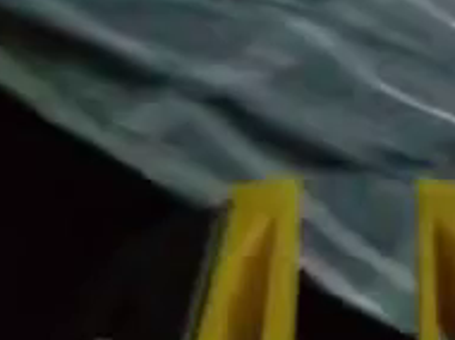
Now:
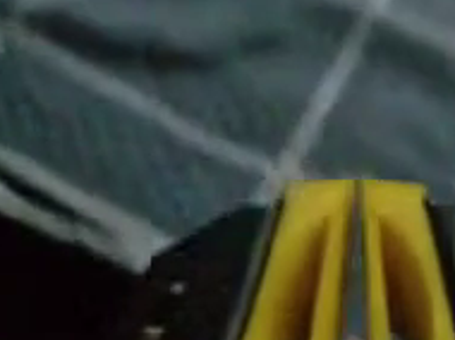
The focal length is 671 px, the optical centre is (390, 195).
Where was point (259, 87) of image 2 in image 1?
[397, 199]
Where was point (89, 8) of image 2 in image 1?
[256, 97]
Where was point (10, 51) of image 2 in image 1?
[185, 121]
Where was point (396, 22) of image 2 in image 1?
out of view
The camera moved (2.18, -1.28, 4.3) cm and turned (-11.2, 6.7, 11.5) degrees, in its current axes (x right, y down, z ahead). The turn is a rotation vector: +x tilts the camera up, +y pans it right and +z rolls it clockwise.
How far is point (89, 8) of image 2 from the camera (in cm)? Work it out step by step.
Same point in image 1: (256, 97)
Lens distortion: too large to triangulate
Depth by eye ≈ 42.7 cm
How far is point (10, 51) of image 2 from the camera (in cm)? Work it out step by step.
Same point in image 1: (185, 121)
Lens distortion: too large to triangulate
Depth by eye ≈ 38.4 cm
